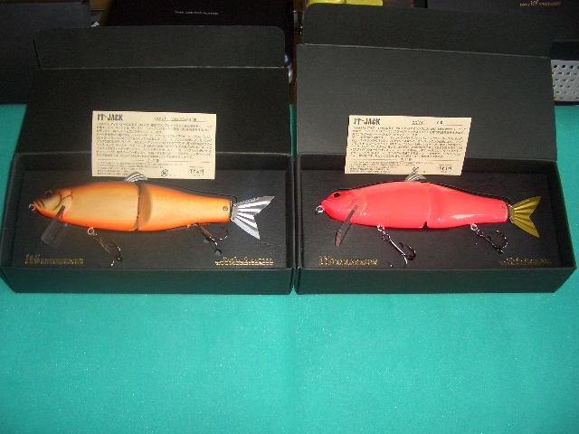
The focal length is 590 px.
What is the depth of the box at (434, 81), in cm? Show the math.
Edge pixels: (434, 10), (434, 292)
True size ≈ 24.5 cm
Apparent size = 292 - 10 = 282 px
Depth = focal length × true size / apparent size = 590 × 24.5 / 282 = 51.3 cm
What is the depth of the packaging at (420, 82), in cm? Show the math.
Edge pixels: (424, 9), (424, 293)
True size ≈ 24.8 cm
Apparent size = 293 - 9 = 284 px
Depth = focal length × true size / apparent size = 590 × 24.8 / 284 = 51.5 cm
